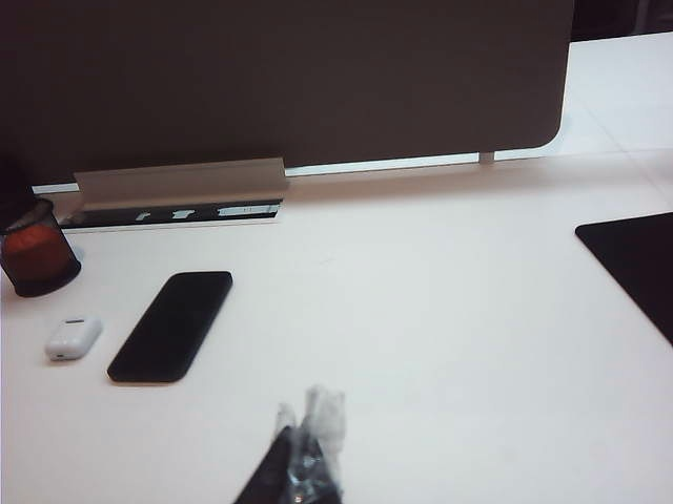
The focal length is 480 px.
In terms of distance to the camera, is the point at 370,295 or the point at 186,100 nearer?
the point at 370,295

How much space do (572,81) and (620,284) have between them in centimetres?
70.8

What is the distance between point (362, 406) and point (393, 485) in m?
0.074

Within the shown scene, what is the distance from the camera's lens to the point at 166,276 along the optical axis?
626 mm

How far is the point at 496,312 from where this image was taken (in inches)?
18.72

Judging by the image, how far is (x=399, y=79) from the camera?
2.259ft

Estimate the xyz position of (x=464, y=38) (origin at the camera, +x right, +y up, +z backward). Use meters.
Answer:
(0.163, 0.285, -0.645)

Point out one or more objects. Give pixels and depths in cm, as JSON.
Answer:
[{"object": "black mat", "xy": [636, 264], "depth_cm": 50.0}, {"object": "phone", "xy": [170, 324], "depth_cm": 52.1}, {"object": "case", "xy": [73, 337], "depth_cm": 51.2}]

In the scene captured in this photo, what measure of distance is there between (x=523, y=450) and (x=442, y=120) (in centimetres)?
50.3

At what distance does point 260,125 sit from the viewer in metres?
0.758

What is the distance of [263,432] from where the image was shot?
39.7cm

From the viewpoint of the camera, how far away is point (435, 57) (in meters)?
0.664

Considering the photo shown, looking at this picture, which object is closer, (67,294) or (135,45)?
(67,294)

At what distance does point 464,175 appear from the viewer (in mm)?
739

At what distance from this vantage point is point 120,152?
2.687 feet

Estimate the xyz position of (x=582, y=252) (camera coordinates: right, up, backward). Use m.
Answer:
(0.267, -0.002, -0.536)

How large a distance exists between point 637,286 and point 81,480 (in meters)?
0.528

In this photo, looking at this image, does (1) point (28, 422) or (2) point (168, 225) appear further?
(2) point (168, 225)
